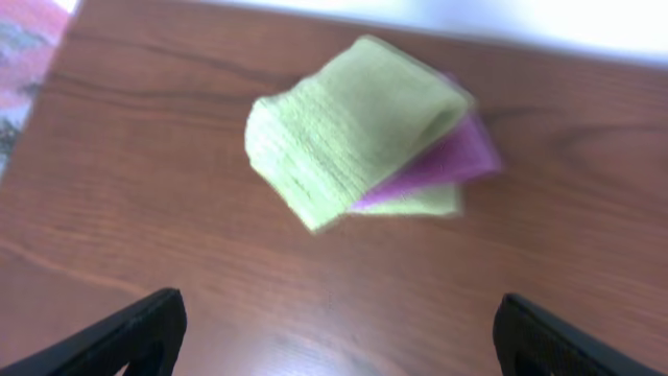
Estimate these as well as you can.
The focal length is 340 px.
Query: distance gripper fingertips→the cloth seen at (339, 131) (meters)?
Result: The gap between the jaw tips and the cloth seen at (339, 131) is about 0.184 m.
